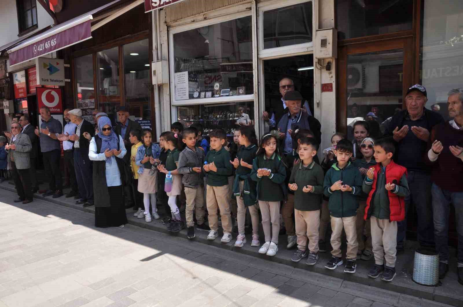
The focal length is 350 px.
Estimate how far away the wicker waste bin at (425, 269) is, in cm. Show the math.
Opposite edges: (425, 249), (425, 286)
Real size ~ 37.0 cm
Apparent size = 286 - 249 = 37 px
Depth = focal length * real size / apparent size = 350 * 37.0 / 37 = 350.0 cm
